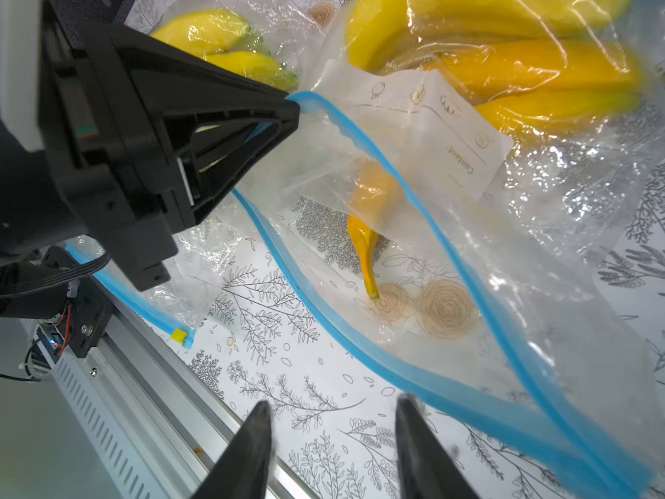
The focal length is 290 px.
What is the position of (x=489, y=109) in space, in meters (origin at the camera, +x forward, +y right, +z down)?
(0.176, 0.096, -0.080)

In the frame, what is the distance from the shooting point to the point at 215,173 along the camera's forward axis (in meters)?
0.145

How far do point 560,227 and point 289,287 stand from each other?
0.200m

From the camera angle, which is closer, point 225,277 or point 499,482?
point 499,482

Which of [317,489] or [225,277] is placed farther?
[225,277]

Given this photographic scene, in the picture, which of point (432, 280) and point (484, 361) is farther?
point (432, 280)

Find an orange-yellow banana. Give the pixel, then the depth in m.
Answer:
(368, 234), 0.212 m

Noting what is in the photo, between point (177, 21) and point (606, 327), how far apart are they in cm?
40.2

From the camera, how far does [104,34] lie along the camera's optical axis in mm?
96

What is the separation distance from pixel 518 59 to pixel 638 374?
0.587ft

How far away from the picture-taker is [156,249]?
0.107 meters

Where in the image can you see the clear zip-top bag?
(491,283)

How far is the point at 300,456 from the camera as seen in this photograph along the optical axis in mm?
211

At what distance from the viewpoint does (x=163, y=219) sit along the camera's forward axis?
0.328 feet

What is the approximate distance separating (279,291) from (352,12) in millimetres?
209

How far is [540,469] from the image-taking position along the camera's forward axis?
159 millimetres

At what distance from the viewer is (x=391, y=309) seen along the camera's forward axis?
21.2 centimetres

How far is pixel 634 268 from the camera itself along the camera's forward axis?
16.6 centimetres

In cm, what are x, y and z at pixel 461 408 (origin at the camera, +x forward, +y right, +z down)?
(17.5, 7.9, 9.1)
